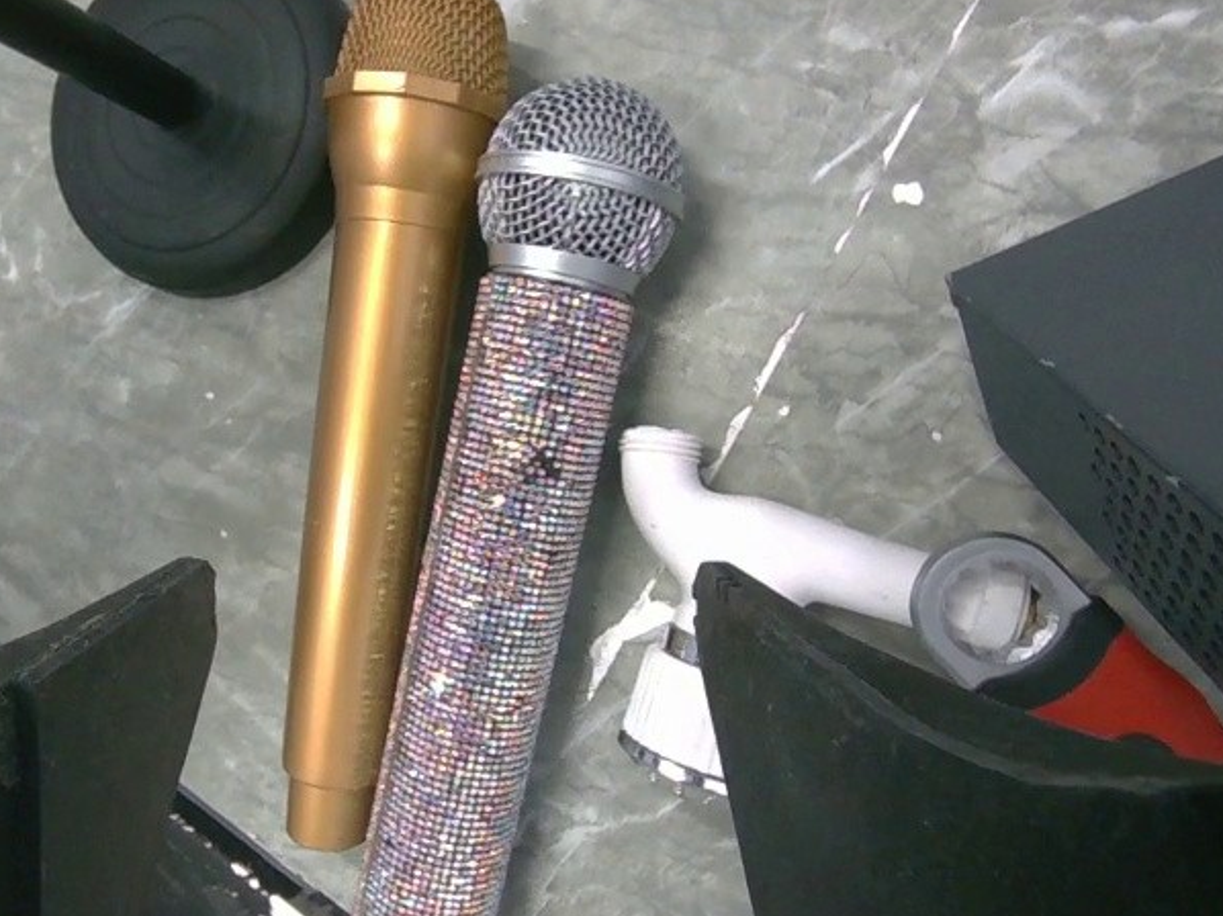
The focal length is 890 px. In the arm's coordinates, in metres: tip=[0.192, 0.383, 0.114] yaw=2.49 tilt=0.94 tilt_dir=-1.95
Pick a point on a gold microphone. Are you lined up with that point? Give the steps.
Gold microphone: pixel (387, 328)
Going straight down, the gripper lands at: (563, 552)
Error right in the picture ≈ -0.044 m
Error up in the picture ≈ 0.056 m
Picture right, in the arm's axes = (cos(yaw), sin(yaw)) = (cos(2.49), sin(2.49)) = (-0.795, 0.606)
Picture up, in the arm's axes = (-sin(yaw), cos(yaw)) = (-0.606, -0.795)
Move = error right * picture right + error up * picture up = -0.044 * (-0.795, 0.606) + 0.056 * (-0.606, -0.795) = (0.001, -0.071) m
Goal = tip + move = (0.192, 0.383) + (0.001, -0.071) = (0.193, 0.312) m
Distance to move = sqrt(0.001^2 + (-0.071)^2) = 0.071 m
Lined up (within 0.02 m)? 0.071 >= 0.02, so no
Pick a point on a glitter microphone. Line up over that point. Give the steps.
Glitter microphone: pixel (512, 534)
Going straight down, the gripper lands at: (563, 552)
Error right in the picture ≈ -0.010 m
Error up in the picture ≈ 0.004 m
Picture right, in the arm's axes = (cos(yaw), sin(yaw)) = (cos(2.49), sin(2.49)) = (-0.795, 0.606)
Picture up, in the arm's axes = (-sin(yaw), cos(yaw)) = (-0.606, -0.795)
Move = error right * picture right + error up * picture up = -0.010 * (-0.795, 0.606) + 0.004 * (-0.606, -0.795) = (0.006, -0.009) m
Goal = tip + move = (0.192, 0.383) + (0.006, -0.009) = (0.198, 0.374) m
Distance to move = sqrt(0.006^2 + (-0.009)^2) = 0.011 m
Lined up to begin with (within 0.02 m)? 0.011 < 0.02, so yes
